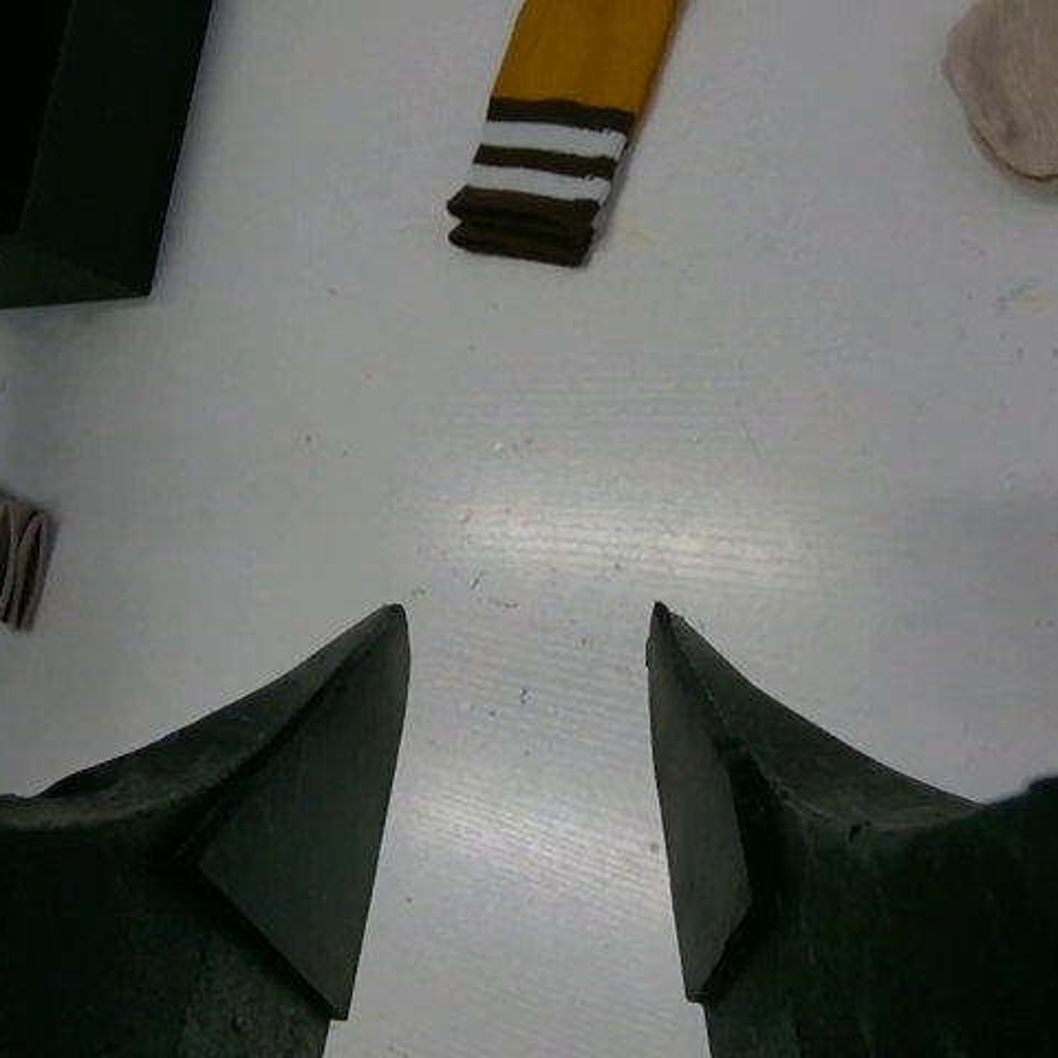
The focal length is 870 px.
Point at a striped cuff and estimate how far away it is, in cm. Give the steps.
Position in the image: (534, 192)
Endpoints: (509, 257), (561, 102)
Apparent size = √((561 - 509)² + (257 - 102)²) = 163 px
True size ≈ 7.0 cm
Distance from the camera = focal length · true size / apparent size = 870 · 7.0 / 163 = 37.4 cm
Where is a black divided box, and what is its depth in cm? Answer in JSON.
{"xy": [5, 133], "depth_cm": 55.6}
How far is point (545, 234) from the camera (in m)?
0.363
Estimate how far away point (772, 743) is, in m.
0.089
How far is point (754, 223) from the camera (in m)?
0.330
